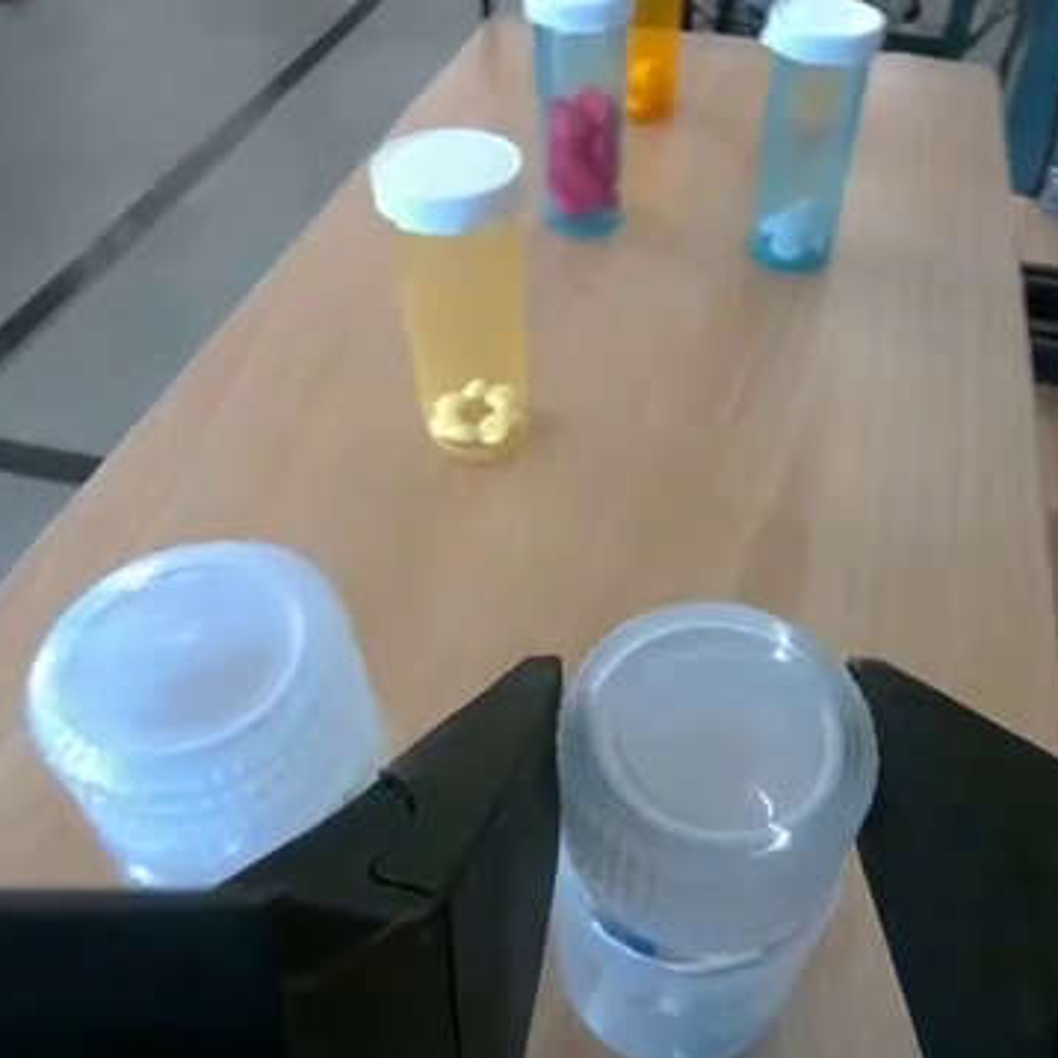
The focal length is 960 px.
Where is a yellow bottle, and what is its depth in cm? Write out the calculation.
Pixel: (444, 172)
Opposite edges: (445, 131), (453, 453)
Span in pixels = sqrt((453 - 445)^2 + (453 - 131)^2) = 322 px
Real span ≈ 5.9 cm
Depth = focal length * real span / span in pixels = 960 * 5.9 / 322 = 17.6 cm
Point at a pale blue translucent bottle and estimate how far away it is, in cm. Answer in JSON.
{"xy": [834, 54], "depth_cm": 22.1}
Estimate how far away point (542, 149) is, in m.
0.257
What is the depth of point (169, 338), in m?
1.722
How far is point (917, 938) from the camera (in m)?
0.085
